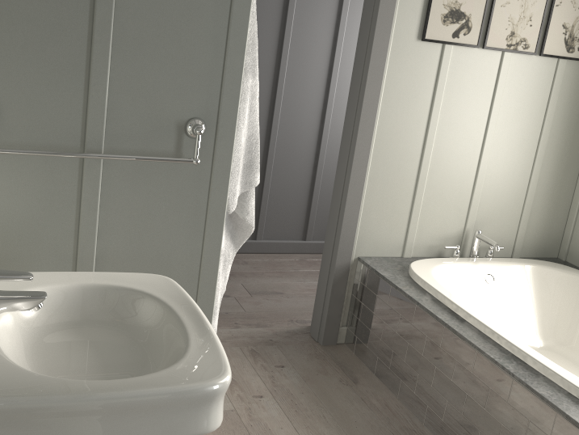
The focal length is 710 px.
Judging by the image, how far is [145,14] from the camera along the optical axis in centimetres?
180

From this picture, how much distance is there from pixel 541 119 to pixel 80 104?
2.63m

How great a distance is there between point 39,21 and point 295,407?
1906mm

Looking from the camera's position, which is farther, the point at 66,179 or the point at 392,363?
the point at 392,363

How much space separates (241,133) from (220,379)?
927mm

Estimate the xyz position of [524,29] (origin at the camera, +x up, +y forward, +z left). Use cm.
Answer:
(90, 348, -112)

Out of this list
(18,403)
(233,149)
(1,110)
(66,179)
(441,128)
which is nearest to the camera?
(18,403)

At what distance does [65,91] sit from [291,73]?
9.33 feet

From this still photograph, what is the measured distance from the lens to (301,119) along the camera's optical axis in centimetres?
463

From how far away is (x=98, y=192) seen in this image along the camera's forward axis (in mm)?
1881

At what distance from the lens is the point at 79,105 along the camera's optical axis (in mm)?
1806

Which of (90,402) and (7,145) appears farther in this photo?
(7,145)

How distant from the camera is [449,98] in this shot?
3452 millimetres

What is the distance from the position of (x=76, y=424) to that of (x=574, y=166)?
10.9 ft

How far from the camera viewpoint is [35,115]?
1.77 m

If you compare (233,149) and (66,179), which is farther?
(233,149)

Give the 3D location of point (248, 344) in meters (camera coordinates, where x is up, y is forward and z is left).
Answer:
(-0.62, 3.46, 0.20)

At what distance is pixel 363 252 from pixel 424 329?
62 centimetres

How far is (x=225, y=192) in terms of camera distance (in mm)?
2032

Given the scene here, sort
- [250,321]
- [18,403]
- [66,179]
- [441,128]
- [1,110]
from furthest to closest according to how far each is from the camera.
[250,321] > [441,128] > [66,179] > [1,110] > [18,403]

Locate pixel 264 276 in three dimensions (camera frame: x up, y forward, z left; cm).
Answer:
(-36, 439, 16)

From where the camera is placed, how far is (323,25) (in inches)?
177

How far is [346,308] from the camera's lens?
360cm
